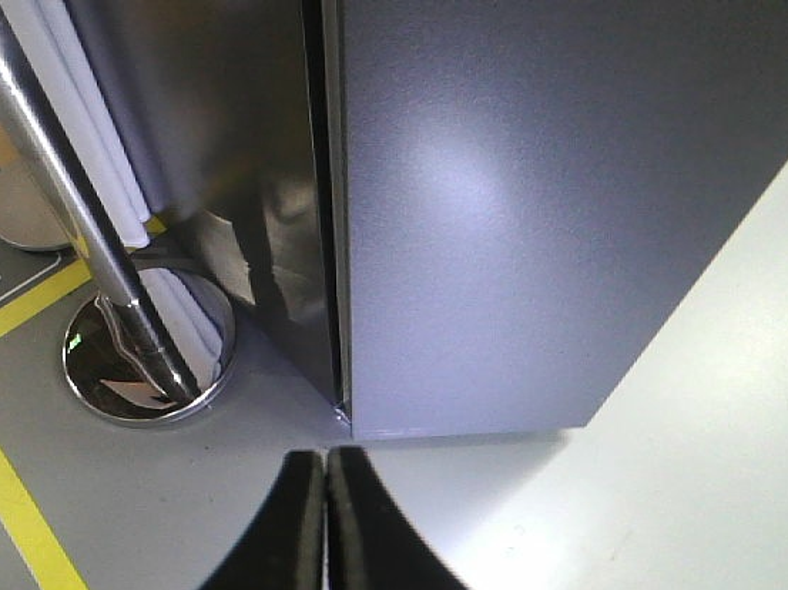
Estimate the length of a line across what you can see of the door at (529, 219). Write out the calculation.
True size: about 33.6 cm
Edge pixels: (348, 219), (741, 219)
Apparent size = 741 - 348 = 393 px
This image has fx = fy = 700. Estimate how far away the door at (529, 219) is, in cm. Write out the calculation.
Distance from the camera = focal length * true size / apparent size = 700 * 33.6 / 393 = 59.8 cm
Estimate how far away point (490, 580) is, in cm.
103.1
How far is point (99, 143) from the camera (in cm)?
110.9
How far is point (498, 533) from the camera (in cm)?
105.8
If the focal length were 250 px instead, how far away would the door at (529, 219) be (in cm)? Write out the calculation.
Distance from the camera = focal length * true size / apparent size = 250 * 33.6 / 393 = 21.4 cm
